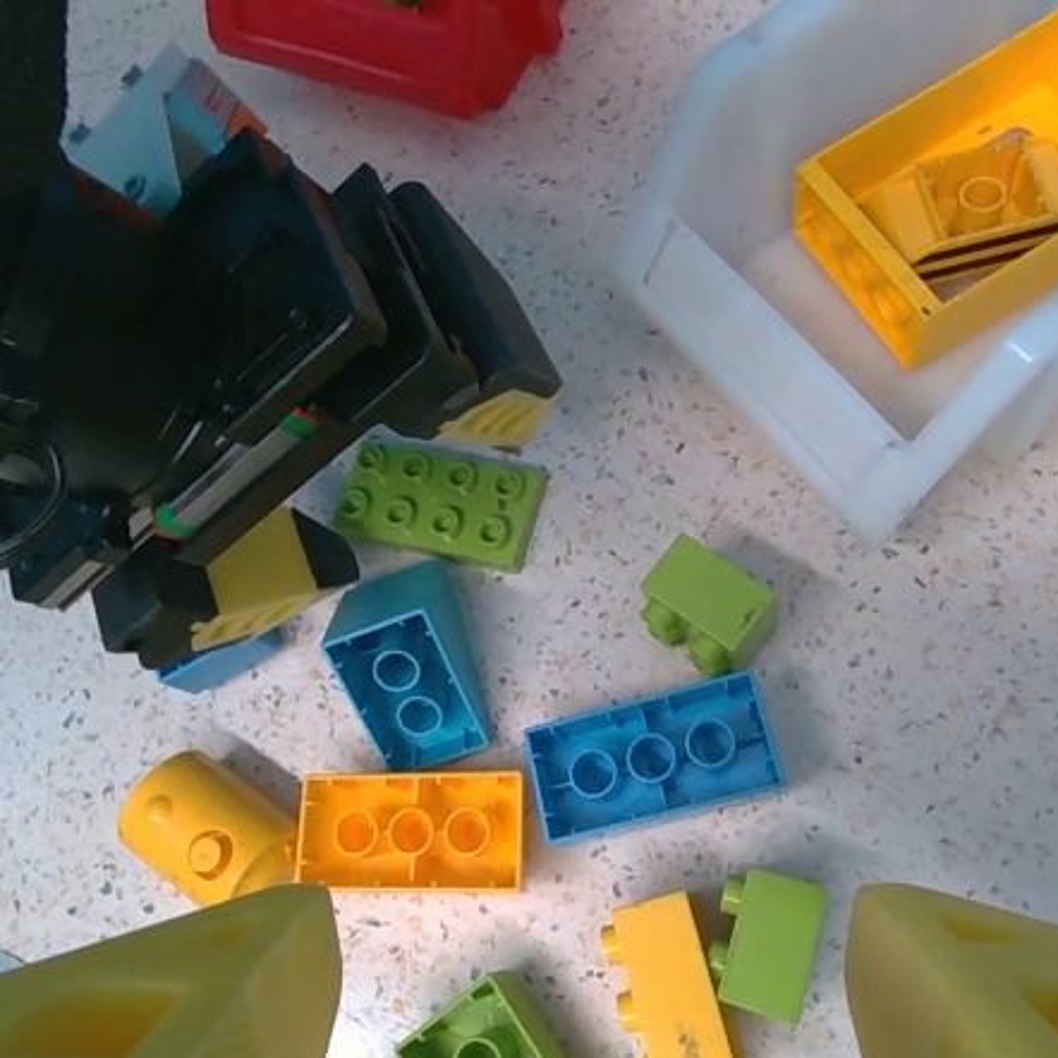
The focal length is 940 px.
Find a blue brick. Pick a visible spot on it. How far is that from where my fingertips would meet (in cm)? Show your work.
Where the fingertips would meet: at (592, 932), depth ≈ 9.3 cm
Blue brick: at (618, 767), depth ≈ 25.1 cm
Ahead = object depth - fingertip depth = 25.1 - 9.3 = 15.8 cm
Right of the fingertips ≈ 0.9 cm
Down from the fingertips ≈ 1.4 cm
Distance = √(ahead² + right² + down²) = √(15.8² + 0.9² + 1.4²) = 15.9 cm
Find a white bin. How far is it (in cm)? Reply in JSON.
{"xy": [714, 264], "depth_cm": 26.4}
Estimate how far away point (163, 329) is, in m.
0.161
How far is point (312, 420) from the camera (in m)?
0.172
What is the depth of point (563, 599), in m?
0.289
